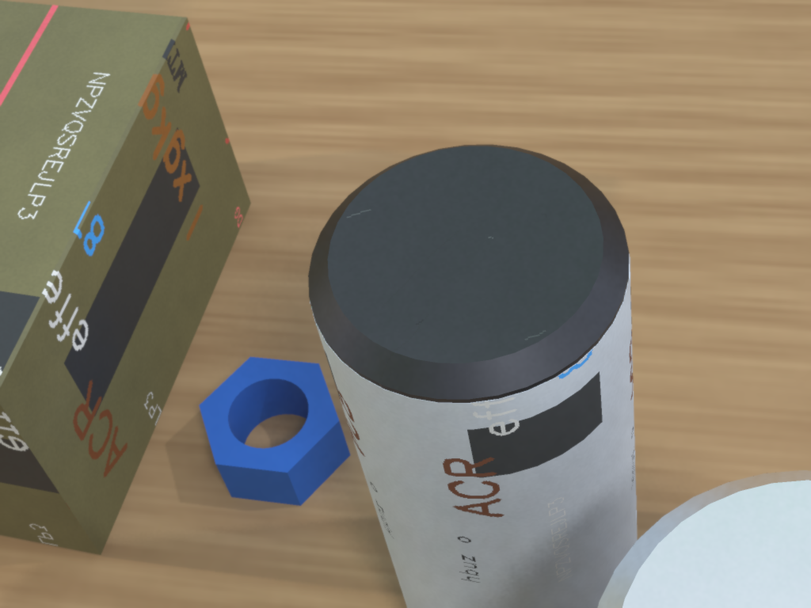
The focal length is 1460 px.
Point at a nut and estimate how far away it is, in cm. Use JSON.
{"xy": [261, 402], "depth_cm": 37.8}
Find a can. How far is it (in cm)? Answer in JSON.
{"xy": [485, 374], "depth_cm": 22.4}
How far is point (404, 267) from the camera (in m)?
0.24
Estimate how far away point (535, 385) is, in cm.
22.5
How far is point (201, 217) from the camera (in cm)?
39.7
